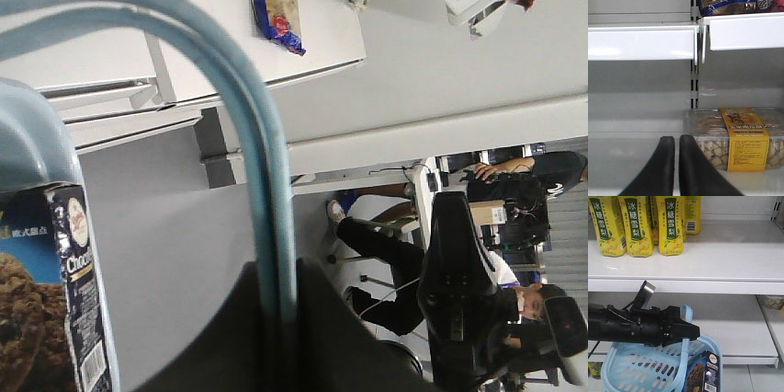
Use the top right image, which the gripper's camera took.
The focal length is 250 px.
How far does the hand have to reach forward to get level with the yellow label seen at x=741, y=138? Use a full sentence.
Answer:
Moving straight along its axis, the tool tip reaches the level of the yellow label seen at x=741, y=138 after 30.2 cm.
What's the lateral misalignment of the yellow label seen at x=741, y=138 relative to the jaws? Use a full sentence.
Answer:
The lateral move that lines the hand up with the yellow label seen at x=741, y=138 is 12.9 cm right.
